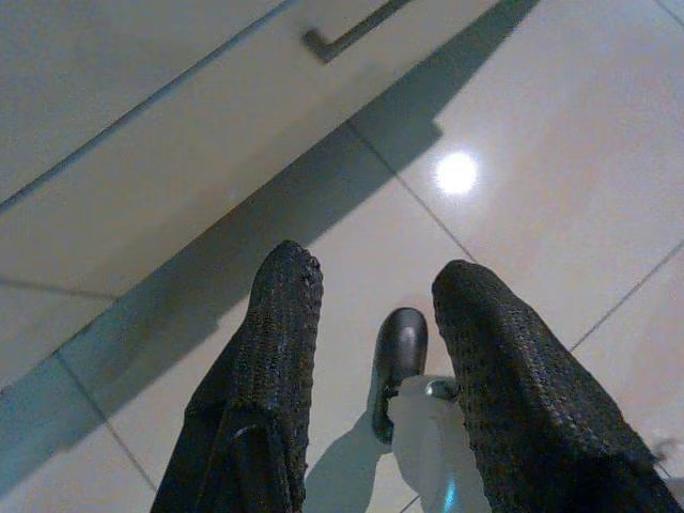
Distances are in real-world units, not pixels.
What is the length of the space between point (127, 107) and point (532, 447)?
29.2cm

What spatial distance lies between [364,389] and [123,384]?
0.358 meters

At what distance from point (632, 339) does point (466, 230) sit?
0.298 meters

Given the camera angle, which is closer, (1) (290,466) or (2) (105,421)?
(1) (290,466)

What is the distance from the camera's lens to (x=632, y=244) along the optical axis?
2.167 feet

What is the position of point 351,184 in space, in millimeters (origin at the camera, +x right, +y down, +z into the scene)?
(14, -112, 679)

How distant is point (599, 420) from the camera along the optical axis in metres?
0.061

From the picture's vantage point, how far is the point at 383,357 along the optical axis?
24.74 inches

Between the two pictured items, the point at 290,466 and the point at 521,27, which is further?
the point at 521,27

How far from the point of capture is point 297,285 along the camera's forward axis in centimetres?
8.2

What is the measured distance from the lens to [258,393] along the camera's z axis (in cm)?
6.3

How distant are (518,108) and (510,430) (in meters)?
0.728

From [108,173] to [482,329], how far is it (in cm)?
31.4

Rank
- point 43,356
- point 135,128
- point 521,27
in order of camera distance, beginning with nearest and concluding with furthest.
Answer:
1. point 135,128
2. point 43,356
3. point 521,27

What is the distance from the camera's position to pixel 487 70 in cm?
70.3

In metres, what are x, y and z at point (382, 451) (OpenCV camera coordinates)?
(0.058, 0.286, 0.618)

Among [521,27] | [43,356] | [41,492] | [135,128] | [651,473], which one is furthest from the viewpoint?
[521,27]

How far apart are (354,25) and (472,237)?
15.45 inches

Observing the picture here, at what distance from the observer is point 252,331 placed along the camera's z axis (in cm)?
7.2

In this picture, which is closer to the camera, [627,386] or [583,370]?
[583,370]

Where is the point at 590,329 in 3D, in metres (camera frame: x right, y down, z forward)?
(0.376, 0.114, 0.641)

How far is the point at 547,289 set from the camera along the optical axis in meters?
0.649

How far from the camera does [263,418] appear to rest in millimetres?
61
